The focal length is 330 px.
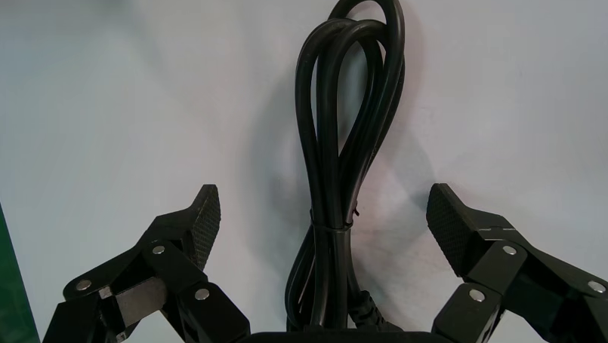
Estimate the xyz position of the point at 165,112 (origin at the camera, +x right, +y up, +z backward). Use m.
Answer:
(-0.084, 0.036, -0.199)

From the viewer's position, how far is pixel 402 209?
167 millimetres

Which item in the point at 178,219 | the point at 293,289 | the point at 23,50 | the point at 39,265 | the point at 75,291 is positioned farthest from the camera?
the point at 39,265

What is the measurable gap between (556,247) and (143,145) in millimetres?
234

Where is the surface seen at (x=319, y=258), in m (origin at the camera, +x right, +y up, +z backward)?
(0.007, -0.041, -0.153)

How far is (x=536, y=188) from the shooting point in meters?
0.14

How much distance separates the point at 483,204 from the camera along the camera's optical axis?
6.03 inches

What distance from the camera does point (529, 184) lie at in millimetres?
145

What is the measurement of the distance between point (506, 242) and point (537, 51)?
0.258 feet

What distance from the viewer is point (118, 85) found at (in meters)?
0.20

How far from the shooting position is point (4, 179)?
0.28 meters

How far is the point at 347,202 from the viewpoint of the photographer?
15.1 cm

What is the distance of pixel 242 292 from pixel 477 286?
6.68 inches

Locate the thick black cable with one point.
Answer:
(322, 139)

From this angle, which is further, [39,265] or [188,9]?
[39,265]

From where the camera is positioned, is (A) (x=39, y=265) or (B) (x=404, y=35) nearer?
(B) (x=404, y=35)

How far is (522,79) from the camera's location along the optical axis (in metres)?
0.13
